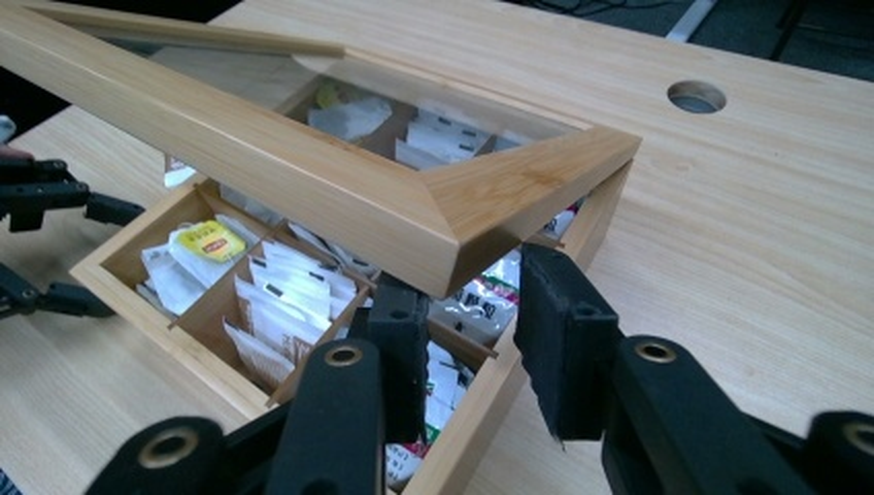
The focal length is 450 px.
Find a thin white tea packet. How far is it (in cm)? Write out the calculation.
Pixel: (178, 285)
Edge pixels: (155, 288), (179, 266)
Size in pixels = sqrt((179 - 155)^2 + (288 - 266)^2) = 33 px
Physical size ≈ 1.7 cm
Distance = focal length * physical size / size in pixels = 450 * 1.7 / 33 = 23.2 cm
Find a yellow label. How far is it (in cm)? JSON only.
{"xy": [207, 240], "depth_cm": 26.2}
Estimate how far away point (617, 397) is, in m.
0.070
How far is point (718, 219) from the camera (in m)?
0.322
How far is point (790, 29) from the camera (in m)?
1.280
